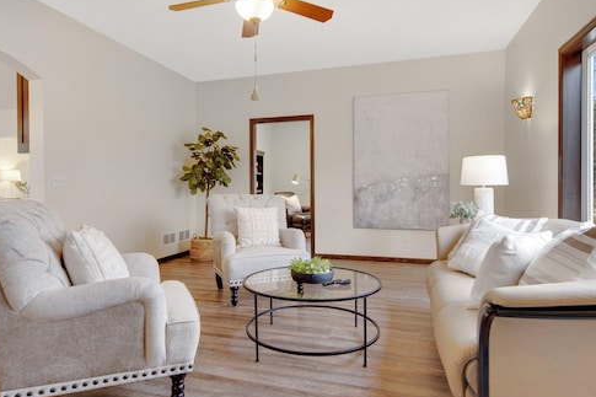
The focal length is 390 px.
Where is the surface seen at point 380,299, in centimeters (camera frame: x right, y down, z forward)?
(74, 91, 357)

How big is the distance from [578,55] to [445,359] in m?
2.75

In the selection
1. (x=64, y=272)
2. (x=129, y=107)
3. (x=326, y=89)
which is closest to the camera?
(x=64, y=272)

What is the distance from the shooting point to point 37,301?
150cm

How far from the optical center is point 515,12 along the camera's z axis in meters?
3.74

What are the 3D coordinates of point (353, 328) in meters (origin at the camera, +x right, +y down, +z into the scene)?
(0.39, 0.93, 2.80)

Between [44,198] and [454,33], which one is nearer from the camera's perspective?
[44,198]

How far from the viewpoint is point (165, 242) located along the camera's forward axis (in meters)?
5.33

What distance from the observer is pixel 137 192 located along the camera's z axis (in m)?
4.76

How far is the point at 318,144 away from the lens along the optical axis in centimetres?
553

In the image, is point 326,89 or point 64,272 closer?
point 64,272

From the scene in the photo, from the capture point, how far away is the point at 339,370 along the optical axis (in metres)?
2.20

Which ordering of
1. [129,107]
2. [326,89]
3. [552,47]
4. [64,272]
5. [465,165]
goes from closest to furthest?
1. [64,272]
2. [552,47]
3. [465,165]
4. [129,107]
5. [326,89]

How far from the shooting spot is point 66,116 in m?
3.68

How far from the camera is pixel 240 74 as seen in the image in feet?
18.7

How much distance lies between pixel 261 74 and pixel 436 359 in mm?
4559

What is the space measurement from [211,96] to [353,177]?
2.58 meters

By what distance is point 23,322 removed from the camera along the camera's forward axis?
58.9 inches

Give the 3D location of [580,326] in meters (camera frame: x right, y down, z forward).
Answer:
(0.81, 0.36, 1.15)

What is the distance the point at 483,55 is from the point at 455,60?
12.9 inches

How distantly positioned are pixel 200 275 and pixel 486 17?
4069 millimetres

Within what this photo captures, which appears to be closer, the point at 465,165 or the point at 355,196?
the point at 465,165

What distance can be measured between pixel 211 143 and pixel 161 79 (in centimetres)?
111
